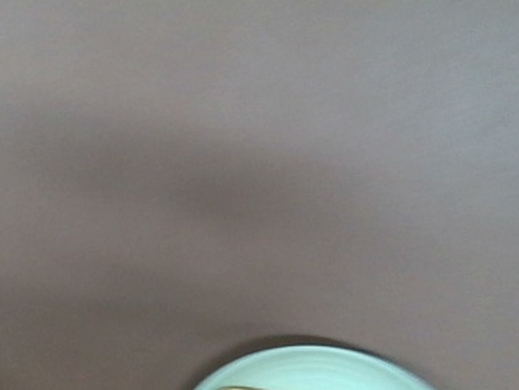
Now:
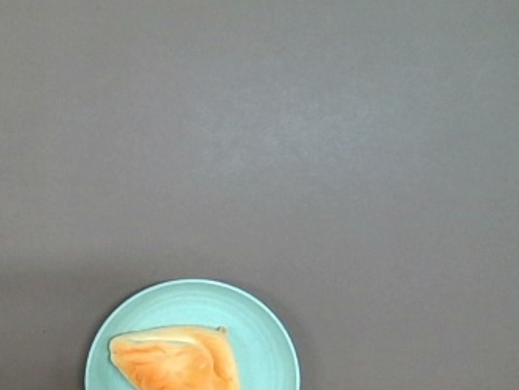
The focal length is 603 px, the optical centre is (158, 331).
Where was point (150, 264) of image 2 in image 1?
[307, 306]
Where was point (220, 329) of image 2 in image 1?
out of view
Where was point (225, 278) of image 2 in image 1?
[409, 358]
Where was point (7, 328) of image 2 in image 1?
[93, 329]
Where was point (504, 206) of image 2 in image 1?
out of view
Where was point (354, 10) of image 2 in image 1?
out of view
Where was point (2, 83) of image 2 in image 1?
out of view
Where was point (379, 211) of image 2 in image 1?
out of view
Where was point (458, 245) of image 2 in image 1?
out of view
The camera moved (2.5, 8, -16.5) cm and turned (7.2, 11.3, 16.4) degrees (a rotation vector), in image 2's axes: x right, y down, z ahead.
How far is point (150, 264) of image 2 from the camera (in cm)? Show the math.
Same point in image 1: (307, 306)
Lens distortion: small
Corrected for the turn = (307, 306) rotated by (-7.2, -11.3, -16.4) degrees = (185, 357)
Parallax in y = 357 − 264 = 93 px
Pixels from centre = 357 − 331 = 26 px
Depth = (focal length × move down − pixels from centre × move ahead) / parallax = (603 × 8 − 26 × (-16.5)) / 93 = (4824 − (-429)) / 93 = 5253 / 93 = 56.5 cm
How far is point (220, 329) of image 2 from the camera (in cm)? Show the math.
Same point in image 1: out of view, so can't triangulate
Depth ≈ 56.2 cm
